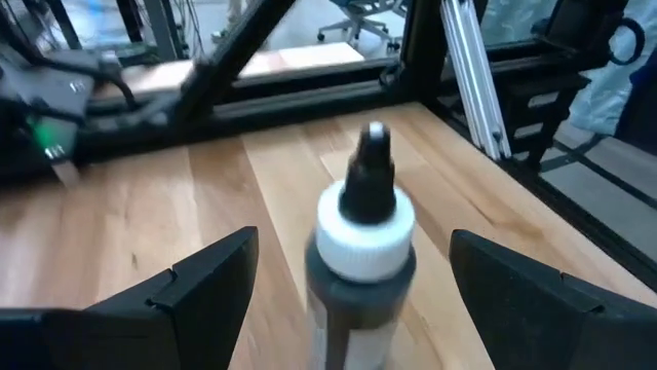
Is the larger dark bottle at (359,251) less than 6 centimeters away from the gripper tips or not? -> yes
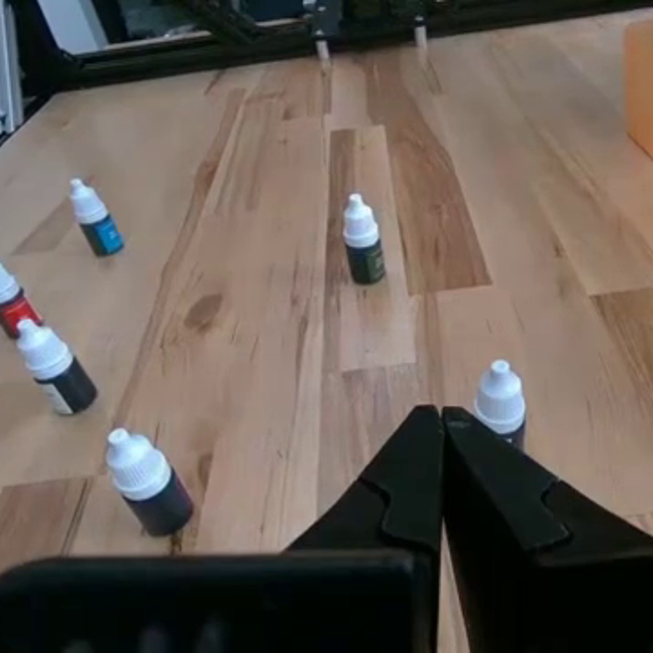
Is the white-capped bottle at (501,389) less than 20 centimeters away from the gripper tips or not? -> yes
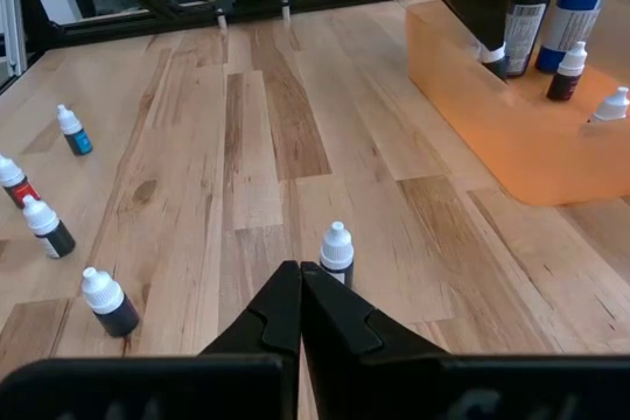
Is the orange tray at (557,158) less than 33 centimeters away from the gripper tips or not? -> yes
